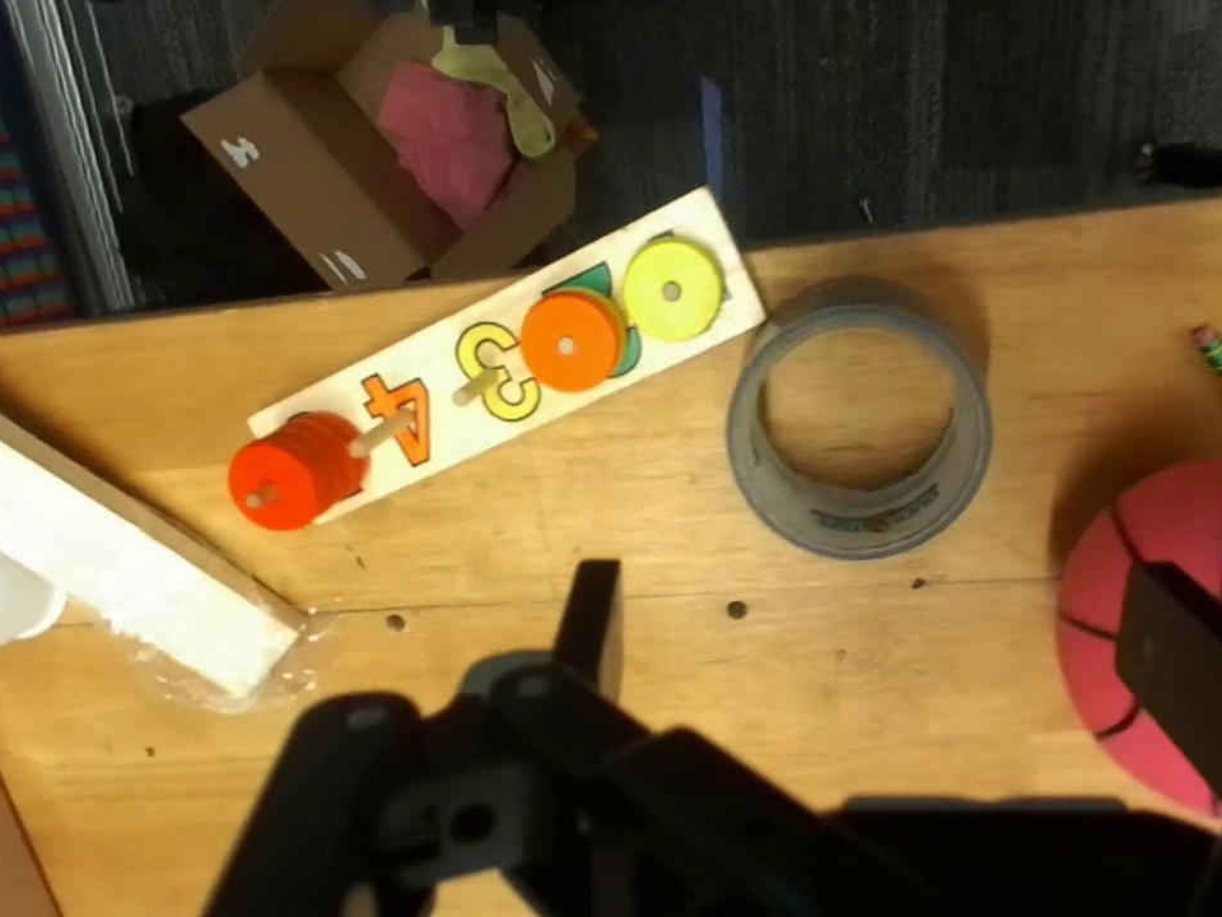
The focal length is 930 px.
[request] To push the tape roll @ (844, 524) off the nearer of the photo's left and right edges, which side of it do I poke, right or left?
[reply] left
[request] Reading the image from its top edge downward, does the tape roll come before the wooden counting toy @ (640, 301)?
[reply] no
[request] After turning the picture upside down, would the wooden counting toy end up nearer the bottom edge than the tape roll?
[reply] yes
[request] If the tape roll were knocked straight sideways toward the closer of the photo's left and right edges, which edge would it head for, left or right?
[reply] right
